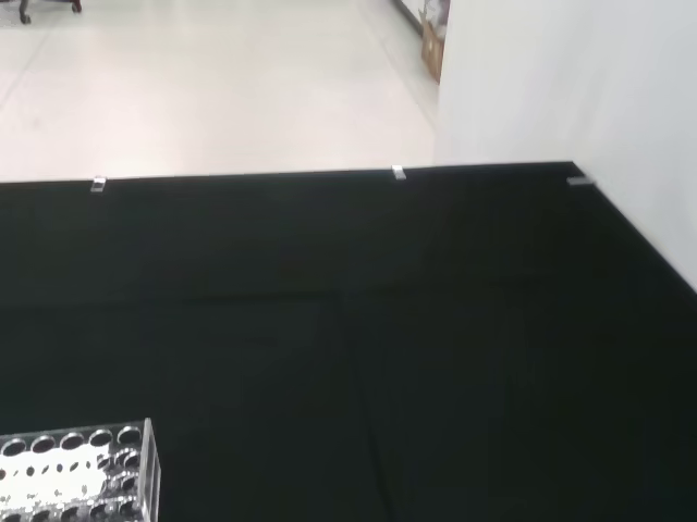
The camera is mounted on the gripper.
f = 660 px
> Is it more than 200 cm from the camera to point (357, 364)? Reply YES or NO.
NO
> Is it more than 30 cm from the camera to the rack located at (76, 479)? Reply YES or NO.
YES
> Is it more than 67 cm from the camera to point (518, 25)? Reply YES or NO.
YES
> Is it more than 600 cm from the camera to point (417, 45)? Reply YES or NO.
NO
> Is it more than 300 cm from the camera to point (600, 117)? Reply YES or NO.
NO
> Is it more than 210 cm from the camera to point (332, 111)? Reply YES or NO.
YES
